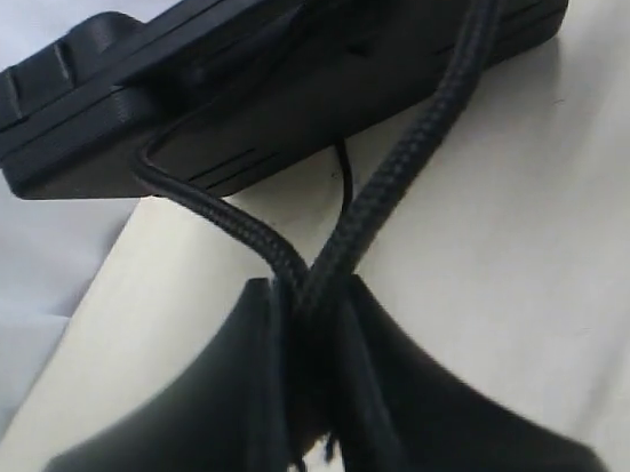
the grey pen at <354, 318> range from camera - Grey pen not found
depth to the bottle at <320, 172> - Not in frame
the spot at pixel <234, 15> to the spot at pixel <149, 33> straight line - 4.1 centimeters
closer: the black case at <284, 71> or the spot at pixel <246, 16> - The spot at pixel <246, 16>
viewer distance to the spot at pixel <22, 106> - 24.4 centimeters
